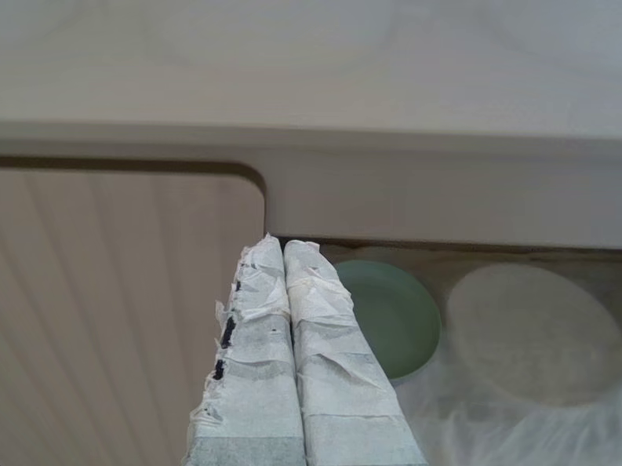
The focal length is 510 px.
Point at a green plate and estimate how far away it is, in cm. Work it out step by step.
Location: (397, 317)
Endpoints: (370, 260), (423, 365)
Span in the image = √((423 − 370)² + (365 − 260)²) = 118 px
Actual span ≈ 17.3 cm
Distance from the camera = focal length × actual span / span in the image = 510 × 17.3 / 118 = 74.8 cm
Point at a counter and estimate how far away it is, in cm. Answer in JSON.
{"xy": [239, 70], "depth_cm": 34.7}
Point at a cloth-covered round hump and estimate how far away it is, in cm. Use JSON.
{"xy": [532, 333], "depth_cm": 71.7}
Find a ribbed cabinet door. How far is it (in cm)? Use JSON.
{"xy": [11, 329], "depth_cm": 48.3}
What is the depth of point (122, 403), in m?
0.584
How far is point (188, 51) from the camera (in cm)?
36.6
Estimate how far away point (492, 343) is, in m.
0.707
